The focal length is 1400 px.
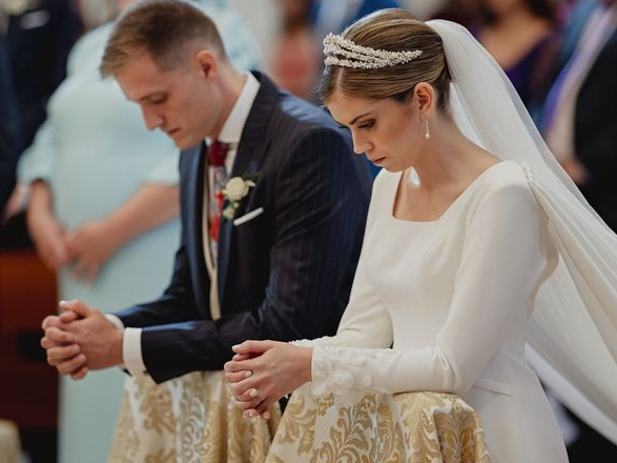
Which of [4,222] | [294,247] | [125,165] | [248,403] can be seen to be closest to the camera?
[248,403]

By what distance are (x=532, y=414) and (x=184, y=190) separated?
1.24 m

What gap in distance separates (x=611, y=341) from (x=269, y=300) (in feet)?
2.61

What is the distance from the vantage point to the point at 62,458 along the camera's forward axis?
15.7ft

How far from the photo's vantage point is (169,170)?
15.2 ft

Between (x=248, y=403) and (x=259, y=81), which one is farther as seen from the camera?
(x=259, y=81)

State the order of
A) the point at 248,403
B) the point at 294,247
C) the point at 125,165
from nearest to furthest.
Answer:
the point at 248,403
the point at 294,247
the point at 125,165

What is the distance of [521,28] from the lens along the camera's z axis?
591cm

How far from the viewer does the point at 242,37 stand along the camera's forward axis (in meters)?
4.63

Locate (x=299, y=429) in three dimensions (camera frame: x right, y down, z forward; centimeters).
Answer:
(-2, 40, 284)

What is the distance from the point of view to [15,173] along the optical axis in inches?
187

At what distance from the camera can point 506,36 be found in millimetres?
5943

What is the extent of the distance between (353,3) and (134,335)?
329cm

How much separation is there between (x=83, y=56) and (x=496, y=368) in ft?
8.34

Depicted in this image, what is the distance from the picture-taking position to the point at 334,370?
2.71 m

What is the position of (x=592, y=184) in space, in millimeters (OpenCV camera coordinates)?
(1062, -175, 5234)

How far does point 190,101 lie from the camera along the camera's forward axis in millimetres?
3444

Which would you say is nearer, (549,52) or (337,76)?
(337,76)

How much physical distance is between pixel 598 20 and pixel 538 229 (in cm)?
288

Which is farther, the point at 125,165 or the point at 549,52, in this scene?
the point at 549,52

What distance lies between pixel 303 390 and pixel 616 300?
0.65 metres

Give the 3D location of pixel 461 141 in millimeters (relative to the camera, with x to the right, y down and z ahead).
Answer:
(314, -184, 2862)

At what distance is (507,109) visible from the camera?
2.89m
